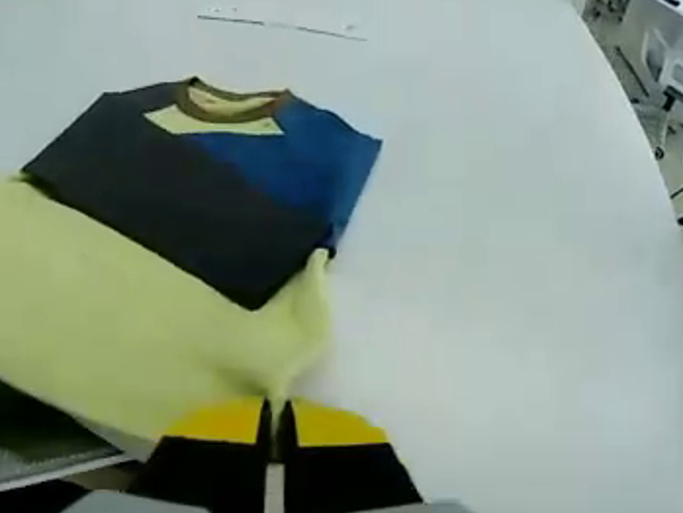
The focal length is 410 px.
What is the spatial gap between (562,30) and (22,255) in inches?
37.97

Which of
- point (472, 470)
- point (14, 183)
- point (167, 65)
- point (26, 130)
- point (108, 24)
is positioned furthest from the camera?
point (108, 24)

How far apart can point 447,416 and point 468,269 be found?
0.392ft

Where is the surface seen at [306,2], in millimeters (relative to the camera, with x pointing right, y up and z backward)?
(-47, 442, -622)

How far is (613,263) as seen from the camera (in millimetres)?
335

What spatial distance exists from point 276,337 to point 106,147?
0.26 meters

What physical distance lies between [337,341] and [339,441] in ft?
0.60

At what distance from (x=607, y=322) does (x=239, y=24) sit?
0.62 meters

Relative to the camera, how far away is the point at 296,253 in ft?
0.98

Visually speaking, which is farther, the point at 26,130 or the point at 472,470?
the point at 26,130

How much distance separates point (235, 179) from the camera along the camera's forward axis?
338mm

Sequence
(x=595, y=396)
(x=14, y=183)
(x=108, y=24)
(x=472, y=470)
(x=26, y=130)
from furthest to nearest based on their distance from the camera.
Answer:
1. (x=108, y=24)
2. (x=26, y=130)
3. (x=14, y=183)
4. (x=595, y=396)
5. (x=472, y=470)

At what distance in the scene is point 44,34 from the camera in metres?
0.54

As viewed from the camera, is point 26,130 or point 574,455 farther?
point 26,130

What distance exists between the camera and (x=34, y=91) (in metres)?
0.42

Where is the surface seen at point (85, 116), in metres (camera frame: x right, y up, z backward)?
(-0.287, 0.155, -0.378)

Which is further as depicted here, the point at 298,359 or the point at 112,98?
the point at 112,98

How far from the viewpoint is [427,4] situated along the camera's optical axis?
664 millimetres

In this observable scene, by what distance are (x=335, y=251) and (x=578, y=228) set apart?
243 mm

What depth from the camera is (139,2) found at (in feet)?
2.03

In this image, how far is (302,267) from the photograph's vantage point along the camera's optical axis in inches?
11.60

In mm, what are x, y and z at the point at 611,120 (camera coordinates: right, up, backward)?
(411, 179, -491)

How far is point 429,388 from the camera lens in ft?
0.85
